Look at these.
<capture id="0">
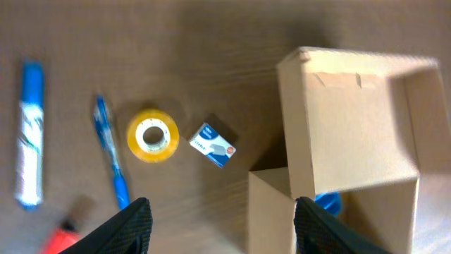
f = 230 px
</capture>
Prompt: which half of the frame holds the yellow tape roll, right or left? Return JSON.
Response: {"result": "left"}

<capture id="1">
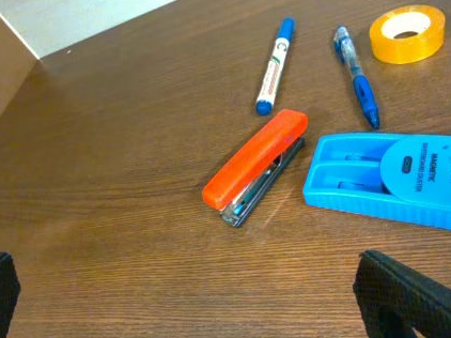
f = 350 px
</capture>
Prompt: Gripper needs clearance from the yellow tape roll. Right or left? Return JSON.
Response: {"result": "left"}

